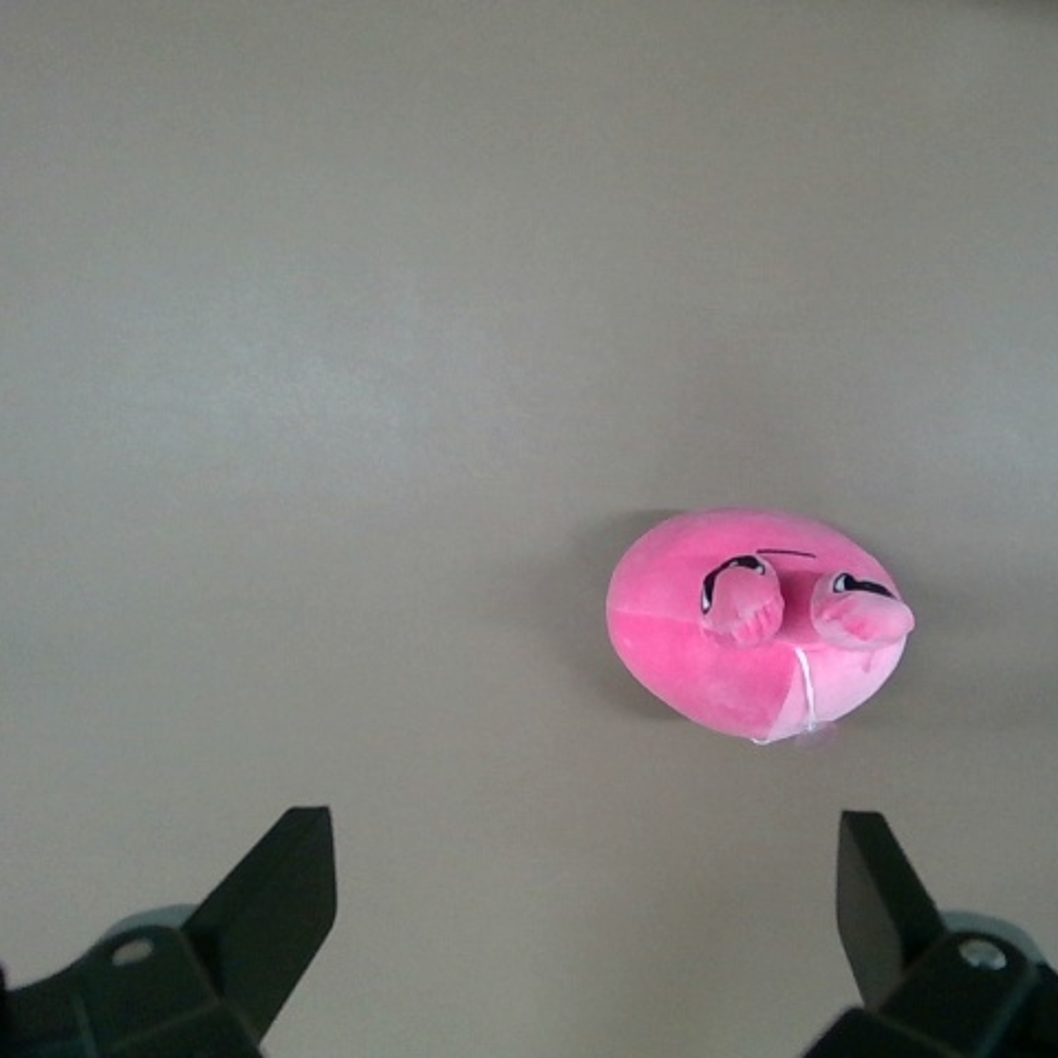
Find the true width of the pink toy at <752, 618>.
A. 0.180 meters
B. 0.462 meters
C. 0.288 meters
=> A. 0.180 meters
